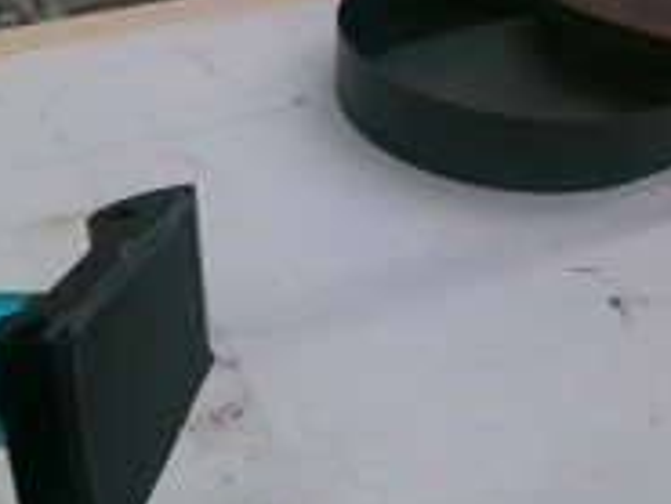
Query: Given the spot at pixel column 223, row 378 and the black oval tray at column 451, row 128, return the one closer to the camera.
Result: the spot at pixel column 223, row 378
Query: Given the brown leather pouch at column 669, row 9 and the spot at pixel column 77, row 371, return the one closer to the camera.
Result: the spot at pixel column 77, row 371
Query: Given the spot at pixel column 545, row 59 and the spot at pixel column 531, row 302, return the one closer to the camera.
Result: the spot at pixel column 531, row 302
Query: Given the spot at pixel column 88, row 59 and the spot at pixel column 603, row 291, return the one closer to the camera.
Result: the spot at pixel column 603, row 291
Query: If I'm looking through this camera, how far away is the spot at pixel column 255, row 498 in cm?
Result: about 17.7 centimeters
